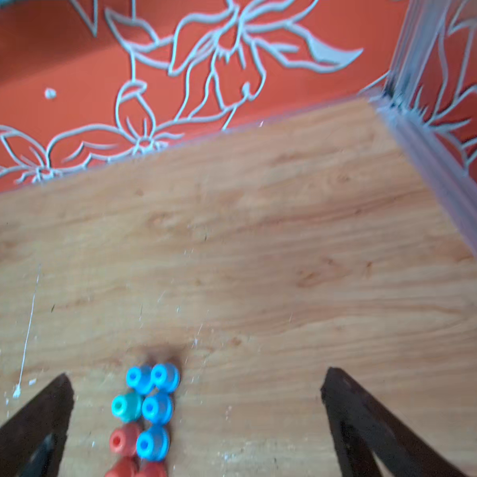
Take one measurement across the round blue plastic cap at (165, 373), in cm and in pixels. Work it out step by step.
Actual span ≈ 2.8 cm
Endpoints: (165, 363), (165, 392)
Span in the image = 392 − 363 = 29 px
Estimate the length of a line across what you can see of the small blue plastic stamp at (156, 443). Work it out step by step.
Actual span ≈ 3.2 cm
Endpoints: (136, 443), (169, 443)
Span in the image = 169 − 136 = 33 px
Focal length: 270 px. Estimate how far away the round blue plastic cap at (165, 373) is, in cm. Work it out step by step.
Depth = focal length × actual span ÷ span in the image = 270 × 2.8 ÷ 29 = 26.1 cm
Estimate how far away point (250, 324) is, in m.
0.30
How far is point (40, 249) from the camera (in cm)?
45.8
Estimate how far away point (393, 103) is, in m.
0.45
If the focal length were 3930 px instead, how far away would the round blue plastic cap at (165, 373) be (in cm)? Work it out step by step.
Depth = focal length × actual span ÷ span in the image = 3930 × 2.8 ÷ 29 = 379.4 cm
